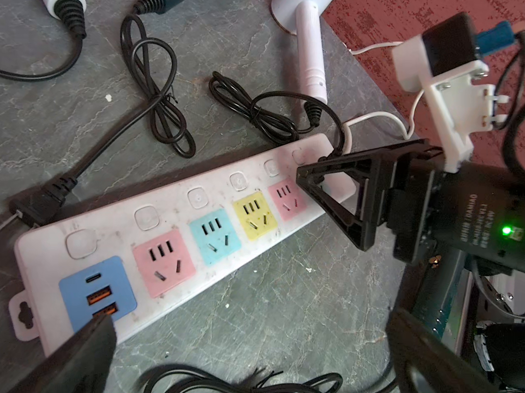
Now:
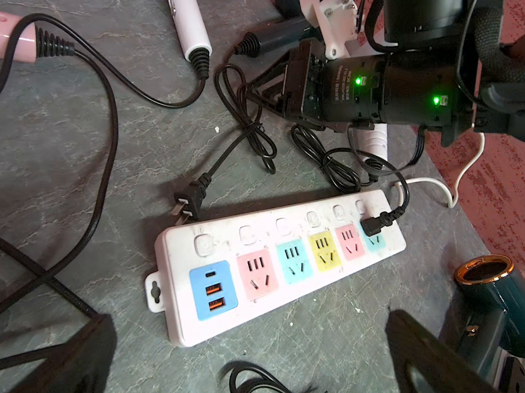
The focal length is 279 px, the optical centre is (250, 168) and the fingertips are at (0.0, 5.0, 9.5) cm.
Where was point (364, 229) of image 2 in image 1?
[303, 180]
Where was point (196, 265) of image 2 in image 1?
[70, 271]
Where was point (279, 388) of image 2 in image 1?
[213, 385]
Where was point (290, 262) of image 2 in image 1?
[209, 237]
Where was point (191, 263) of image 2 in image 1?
[61, 271]
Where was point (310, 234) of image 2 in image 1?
[235, 200]
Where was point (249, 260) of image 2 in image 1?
[151, 247]
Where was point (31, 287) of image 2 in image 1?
out of view
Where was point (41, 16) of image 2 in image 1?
out of view
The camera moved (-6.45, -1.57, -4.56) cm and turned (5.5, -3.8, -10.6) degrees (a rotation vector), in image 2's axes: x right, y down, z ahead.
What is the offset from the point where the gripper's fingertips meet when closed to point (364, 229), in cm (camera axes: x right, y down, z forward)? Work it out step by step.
Same point in image 1: (303, 180)
Lens distortion: small
Corrected for the turn = (303, 180) rotated by (-5.5, 3.8, 10.6) degrees = (317, 219)
Shift in x = 317 - 364 = -47 px
Pixels from centre = 317 - 250 = 67 px
Depth = (focal length * move right - pixels from centre * move ahead) / shift = (279 * (-6.45) - 67 * (-4.56)) / (-47) = (-1799.55 - (-305.52)) / (-47) = -1494.03 / (-47) = 31.8 cm
Right of the camera ≈ 13.0 cm
Down from the camera ≈ 6.5 cm
Offset = (right, down, depth) - fingertips = (13.0, 6.5, 31.8) - (0.0, 5.0, 9.5) = (13.0, 1.5, 22.3) cm
Is that point where the fingertips would close? no
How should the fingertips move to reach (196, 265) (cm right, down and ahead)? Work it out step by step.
Same point in image 1: (70, 271)
Lens distortion: small
Corrected for the turn = (70, 271) rotated by (-5.5, 3.8, 10.6) degrees = (72, 264)
Shift in x = 72 - 196 = -124 px
Pixels from centre = 72 - 250 = -178 px
Depth = (focal length * move right - pixels from centre * move ahead) / shift = (279 * (-6.45) - (-178) * (-4.56)) / (-124) = (-1799.55 - 811.68) / (-124) = -2611.23 / (-124) = 21.1 cm
Right of the camera ≈ -4.1 cm
Down from the camera ≈ 6.9 cm
Offset = (right, down, depth) - fingertips = (-4.1, 6.9, 21.1) - (0.0, 5.0, 9.5) = (-4.1, 1.9, 11.6) cm
Is that point where the fingertips would close? no
